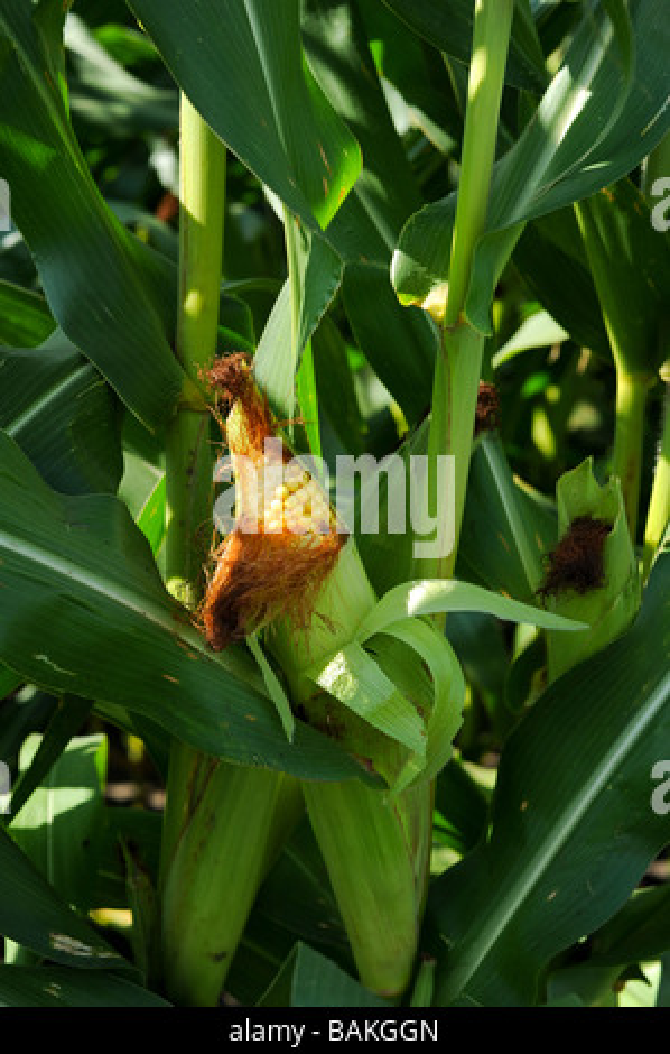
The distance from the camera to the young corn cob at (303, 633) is 0.844 meters.
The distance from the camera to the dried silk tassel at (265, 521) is 0.814 meters.
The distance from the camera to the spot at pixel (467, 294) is 0.833 meters.
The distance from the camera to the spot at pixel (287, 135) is 0.829 meters.
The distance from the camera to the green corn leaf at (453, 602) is 0.802 meters.
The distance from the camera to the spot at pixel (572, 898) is 0.916 meters.
